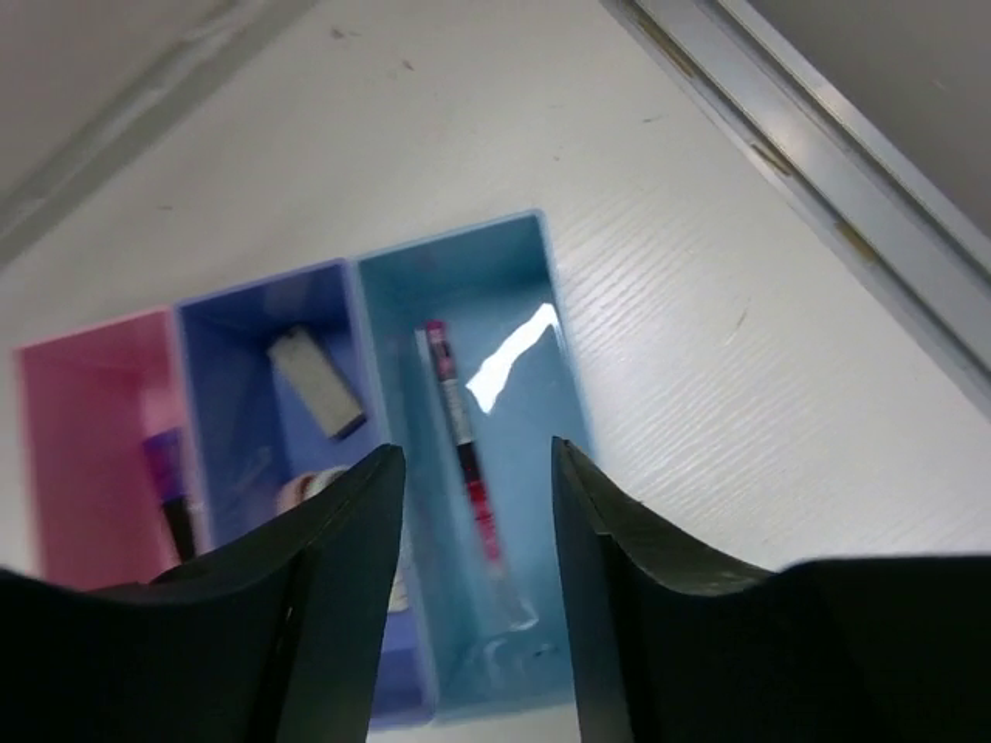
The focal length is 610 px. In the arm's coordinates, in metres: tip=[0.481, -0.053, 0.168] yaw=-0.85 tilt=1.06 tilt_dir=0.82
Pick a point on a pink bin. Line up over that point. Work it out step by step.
Pink bin: at (101, 387)
Spot straight below the gripper: (542, 468)
Offset right in the picture ≈ -0.200 m
Offset up in the picture ≈ 0.040 m
Picture right, in the arm's axes = (cos(yaw), sin(yaw)) = (cos(-0.85), sin(-0.85)) = (0.660, -0.751)
Picture up, in the arm's axes = (-sin(yaw), cos(yaw)) = (0.751, 0.660)
Move = offset right × picture right + offset up × picture up = -0.200 × (0.660, -0.751) + 0.040 × (0.751, 0.660) = (-0.102, 0.177) m
Target = tip + move = (0.481, -0.053) + (-0.102, 0.177) = (0.379, 0.124) m
Distance to move = √((-0.102)² + 0.177²) = 0.204 m
Lined up before moving (within 0.02 m)? 0.204 ≥ 0.02, so no
